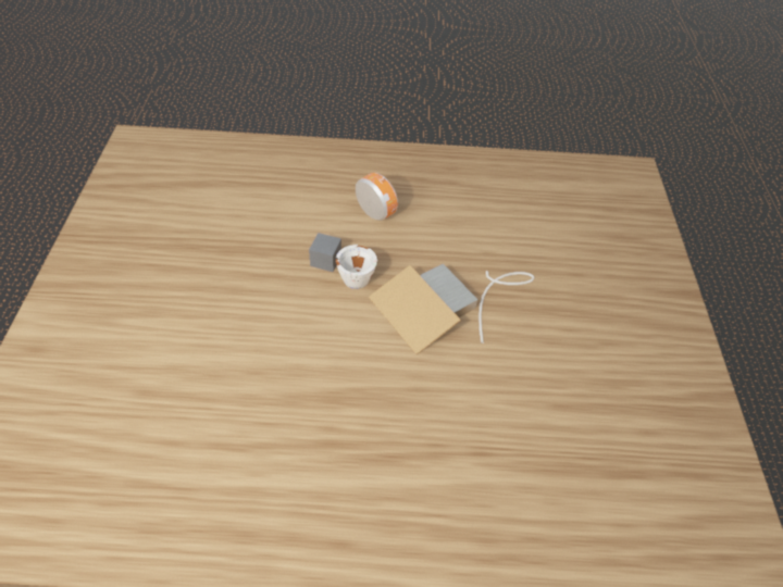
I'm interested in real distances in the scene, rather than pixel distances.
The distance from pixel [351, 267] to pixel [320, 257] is 6 cm.
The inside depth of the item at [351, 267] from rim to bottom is 4 cm.
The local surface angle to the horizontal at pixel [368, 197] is 90°.
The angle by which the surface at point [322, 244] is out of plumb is 90°.
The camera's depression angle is 51°.
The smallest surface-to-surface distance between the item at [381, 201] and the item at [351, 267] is 10 cm.
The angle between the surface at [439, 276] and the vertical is 90°.
